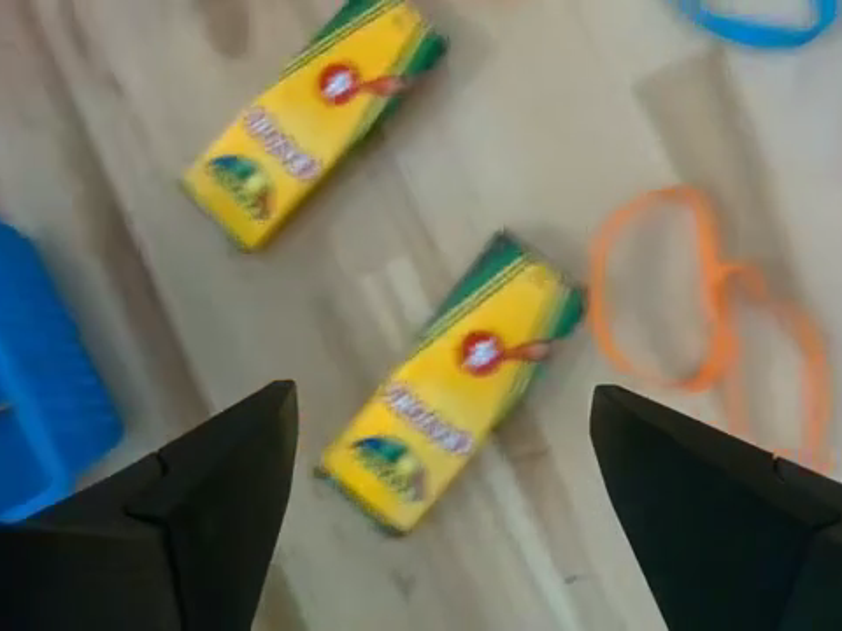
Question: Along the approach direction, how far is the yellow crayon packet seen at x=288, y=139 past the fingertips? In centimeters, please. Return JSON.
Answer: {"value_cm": 10.4}

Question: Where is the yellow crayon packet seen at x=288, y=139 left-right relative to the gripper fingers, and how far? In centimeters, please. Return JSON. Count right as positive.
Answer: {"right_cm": -4.6}

